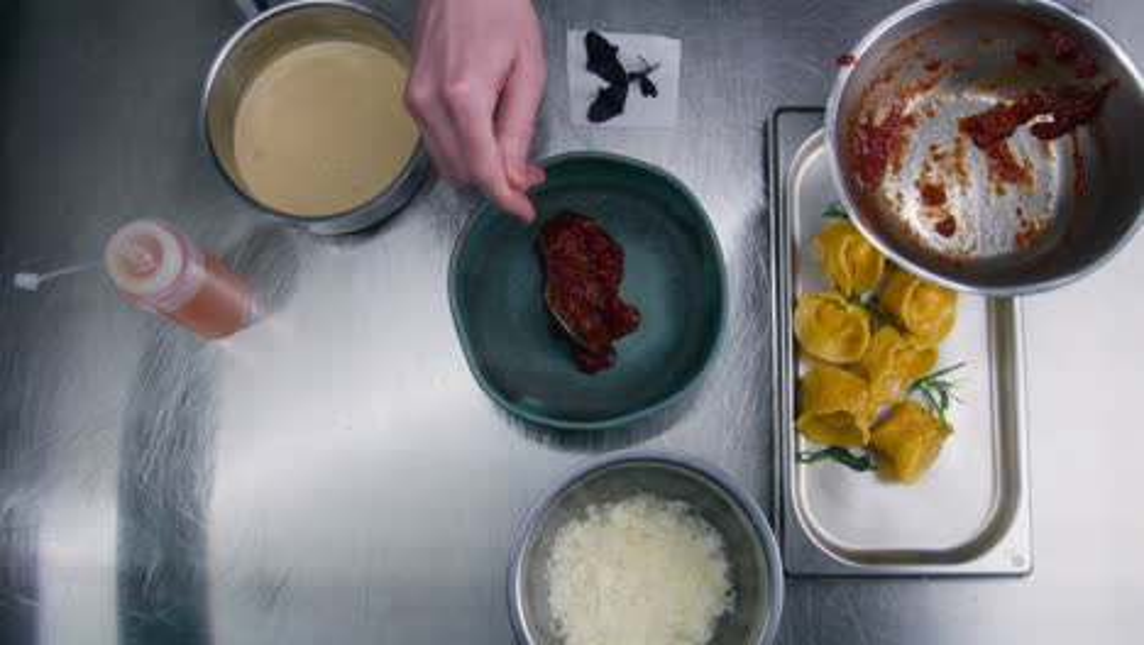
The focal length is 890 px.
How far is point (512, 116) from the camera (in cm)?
51.6
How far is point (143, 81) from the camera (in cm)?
66.7
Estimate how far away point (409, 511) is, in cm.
62.5
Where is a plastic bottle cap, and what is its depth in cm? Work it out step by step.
Location: (145, 260)
Edges: (108, 240), (177, 279)
Size in the image = √((177 − 108)² + (279 − 240)²) = 79 px
Physical size ≈ 4.9 cm
Depth = focal length × physical size / size in the image = 890 × 4.9 / 79 = 55.2 cm
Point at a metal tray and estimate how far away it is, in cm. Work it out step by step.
Location: (969, 460)
Edges: (778, 113), (954, 572)
Size in the image = √((954 − 778)² + (572 − 113)²) = 492 px
Physical size ≈ 33.6 cm
Depth = focal length × physical size / size in the image = 890 × 33.6 / 492 = 60.8 cm
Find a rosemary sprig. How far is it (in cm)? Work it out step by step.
Location: (839, 458)
Edges: (798, 455), (873, 462)
Size in the image = √((873 − 798)² + (462 − 455)²) = 75 px
Physical size ≈ 5.1 cm
Depth = focal length × physical size / size in the image = 890 × 5.1 / 75 = 60.5 cm
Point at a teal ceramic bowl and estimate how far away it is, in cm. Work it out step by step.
Location: (649, 287)
Edges: (473, 370), (710, 223)
Size in the image = √((710 − 473)² + (370 − 223)²) = 279 px
Physical size ≈ 19.0 cm
Depth = focal length × physical size / size in the image = 890 × 19.0 / 279 = 60.6 cm
